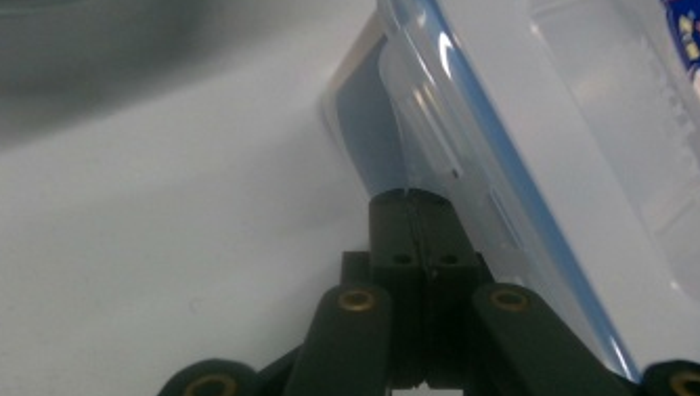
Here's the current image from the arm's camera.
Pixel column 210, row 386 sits 57 mm from the camera.
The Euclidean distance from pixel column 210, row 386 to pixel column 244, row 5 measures 127 mm.
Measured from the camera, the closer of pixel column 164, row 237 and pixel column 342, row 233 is pixel column 164, row 237.
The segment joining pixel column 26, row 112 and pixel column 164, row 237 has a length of 47 mm.
